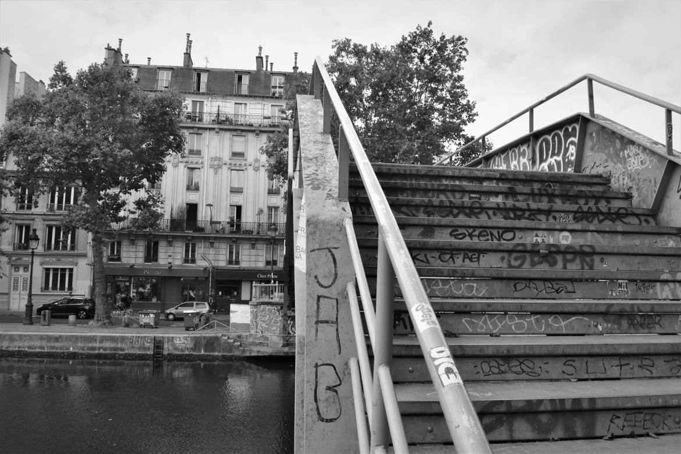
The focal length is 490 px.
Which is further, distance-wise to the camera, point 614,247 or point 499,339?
point 614,247

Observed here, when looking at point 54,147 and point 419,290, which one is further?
point 54,147

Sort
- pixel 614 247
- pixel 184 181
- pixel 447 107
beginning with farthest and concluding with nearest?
pixel 184 181
pixel 447 107
pixel 614 247

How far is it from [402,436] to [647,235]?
135 inches

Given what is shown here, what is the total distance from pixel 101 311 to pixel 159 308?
11.7 metres

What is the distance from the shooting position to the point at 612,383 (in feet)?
8.72

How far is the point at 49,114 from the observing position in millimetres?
24156

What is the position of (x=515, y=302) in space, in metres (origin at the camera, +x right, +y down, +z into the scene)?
(1.07, 0.46, 3.01)

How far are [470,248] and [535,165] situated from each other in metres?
4.38

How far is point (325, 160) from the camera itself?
3701 millimetres

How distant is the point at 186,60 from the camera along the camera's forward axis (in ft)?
137

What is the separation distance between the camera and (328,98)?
431cm

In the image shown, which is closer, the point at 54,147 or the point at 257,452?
the point at 257,452

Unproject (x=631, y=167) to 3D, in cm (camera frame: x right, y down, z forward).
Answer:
(290, -59, 489)

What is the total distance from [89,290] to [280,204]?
15403mm

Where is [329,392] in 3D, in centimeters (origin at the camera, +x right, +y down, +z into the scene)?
(-6, 86, 254)

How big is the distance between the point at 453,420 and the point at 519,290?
7.40 ft

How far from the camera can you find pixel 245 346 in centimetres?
2012

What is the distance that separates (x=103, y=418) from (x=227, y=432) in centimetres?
355

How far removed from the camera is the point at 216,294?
36562mm

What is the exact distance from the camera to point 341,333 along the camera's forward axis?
8.64 feet

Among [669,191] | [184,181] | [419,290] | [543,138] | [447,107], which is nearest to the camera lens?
[419,290]

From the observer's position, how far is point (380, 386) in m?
1.73
